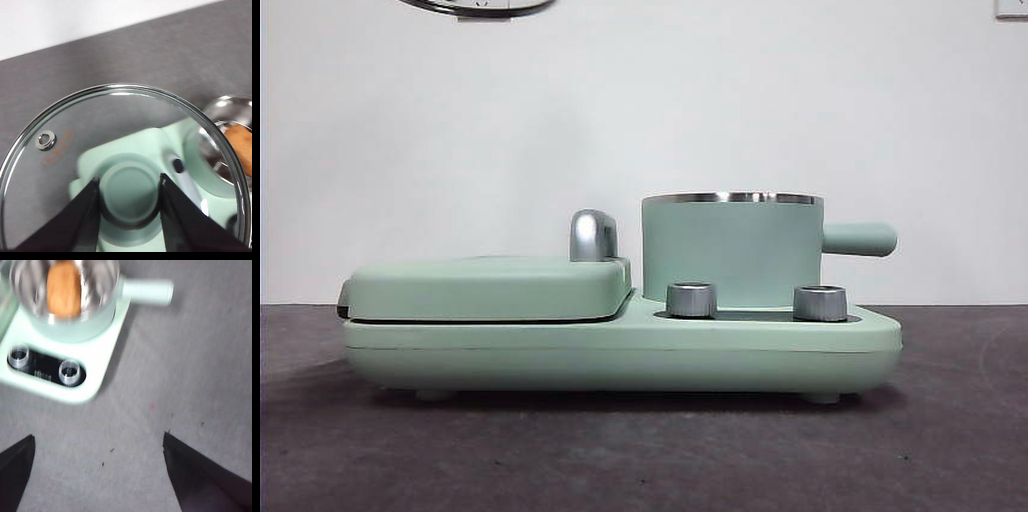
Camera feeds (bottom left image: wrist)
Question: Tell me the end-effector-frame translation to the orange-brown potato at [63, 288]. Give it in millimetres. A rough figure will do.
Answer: 49 mm to the left, then 77 mm up, then 258 mm forward

